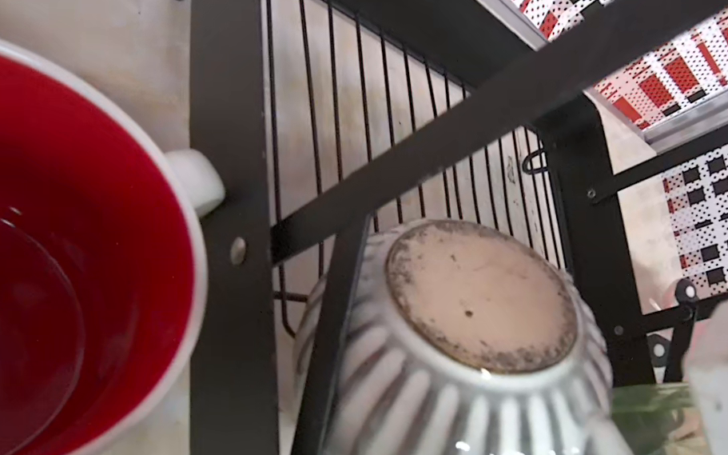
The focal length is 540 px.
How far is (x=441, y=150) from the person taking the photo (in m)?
0.119

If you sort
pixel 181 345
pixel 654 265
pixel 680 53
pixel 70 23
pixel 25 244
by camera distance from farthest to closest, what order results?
1. pixel 680 53
2. pixel 654 265
3. pixel 70 23
4. pixel 25 244
5. pixel 181 345

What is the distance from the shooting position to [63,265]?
17.9 centimetres

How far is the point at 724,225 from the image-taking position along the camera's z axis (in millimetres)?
664

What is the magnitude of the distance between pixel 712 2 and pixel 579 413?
0.109 meters

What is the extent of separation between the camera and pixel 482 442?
135 mm

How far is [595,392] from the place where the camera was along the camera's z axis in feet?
0.497

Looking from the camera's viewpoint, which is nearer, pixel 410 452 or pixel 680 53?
pixel 410 452

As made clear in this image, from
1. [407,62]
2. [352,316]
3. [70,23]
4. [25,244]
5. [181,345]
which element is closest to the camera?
[181,345]

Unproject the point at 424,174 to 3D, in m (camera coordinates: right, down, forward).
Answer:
(0.015, -0.011, 0.125)

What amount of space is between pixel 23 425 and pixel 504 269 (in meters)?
0.148

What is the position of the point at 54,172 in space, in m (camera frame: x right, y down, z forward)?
(-0.076, -0.012, 0.151)

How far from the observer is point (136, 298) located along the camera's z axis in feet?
0.524

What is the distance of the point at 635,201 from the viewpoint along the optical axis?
591mm

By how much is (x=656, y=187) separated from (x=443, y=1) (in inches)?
19.65

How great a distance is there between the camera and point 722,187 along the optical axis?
0.677 meters

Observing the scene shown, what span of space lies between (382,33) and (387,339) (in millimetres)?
210

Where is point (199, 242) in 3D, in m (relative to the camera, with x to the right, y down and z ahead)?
(-0.038, 0.004, 0.136)

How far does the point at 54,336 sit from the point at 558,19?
1.849 ft

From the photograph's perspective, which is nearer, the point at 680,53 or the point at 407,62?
the point at 407,62

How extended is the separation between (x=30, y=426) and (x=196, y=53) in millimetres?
133

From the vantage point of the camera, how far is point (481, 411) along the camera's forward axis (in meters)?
0.137

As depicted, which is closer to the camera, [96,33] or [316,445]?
[316,445]
